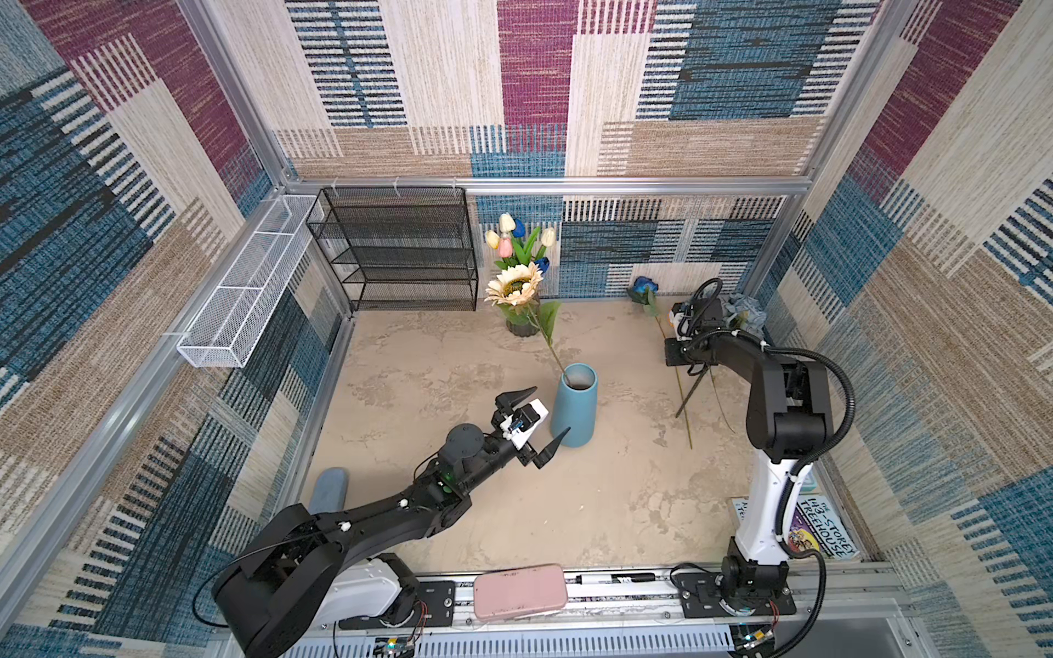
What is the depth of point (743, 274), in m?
1.233
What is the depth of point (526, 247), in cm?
95.4
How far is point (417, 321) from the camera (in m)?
1.196
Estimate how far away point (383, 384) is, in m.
1.055
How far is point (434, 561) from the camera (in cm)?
79.6
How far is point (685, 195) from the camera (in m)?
1.043
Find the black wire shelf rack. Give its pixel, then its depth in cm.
(389, 248), 113.0 cm
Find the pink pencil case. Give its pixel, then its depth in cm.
(499, 594), 73.7 cm
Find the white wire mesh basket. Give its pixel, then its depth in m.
(260, 272), 1.018 m
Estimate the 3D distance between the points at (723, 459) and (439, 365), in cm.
71.8
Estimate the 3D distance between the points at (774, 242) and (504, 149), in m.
0.749
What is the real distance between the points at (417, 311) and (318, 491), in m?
0.552
